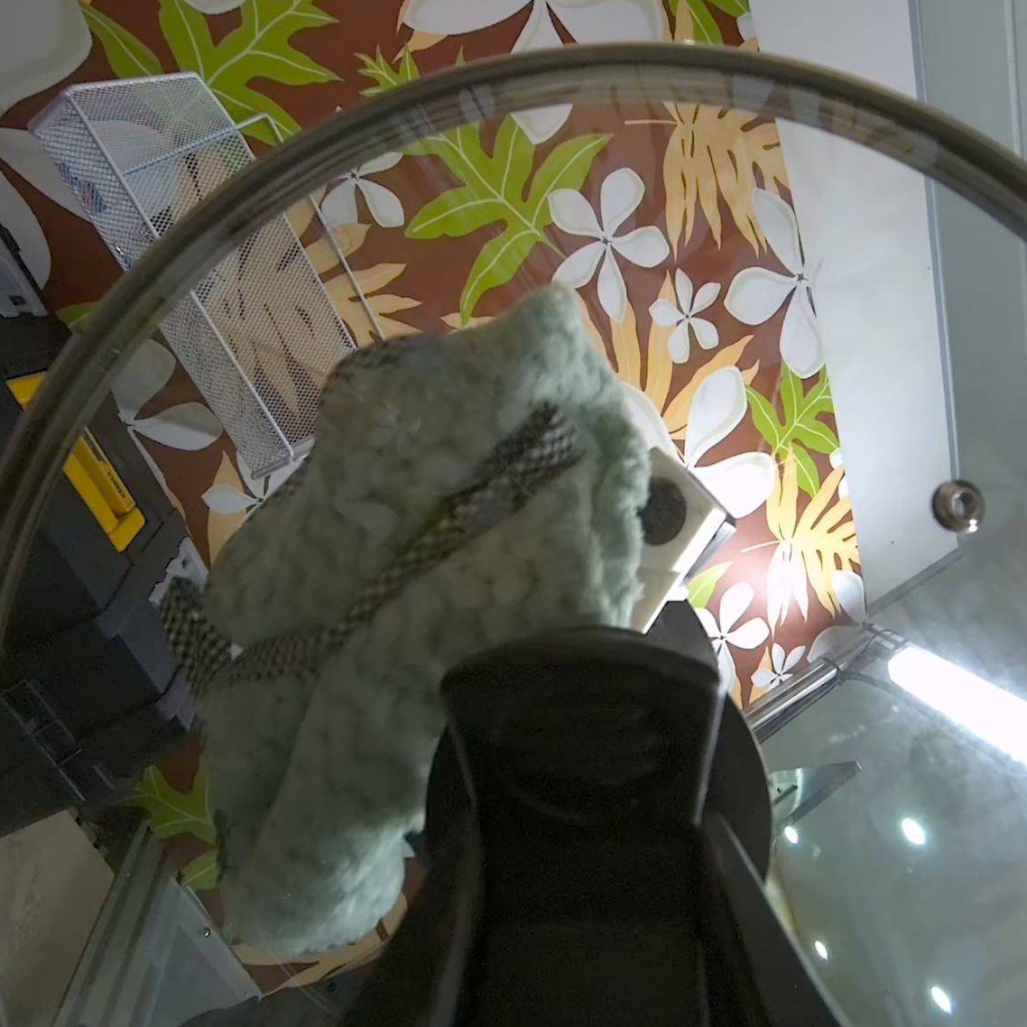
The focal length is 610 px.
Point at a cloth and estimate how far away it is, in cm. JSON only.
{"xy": [448, 536], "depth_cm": 12.5}
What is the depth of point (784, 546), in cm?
85.3
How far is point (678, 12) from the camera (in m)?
0.671
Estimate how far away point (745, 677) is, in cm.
87.4
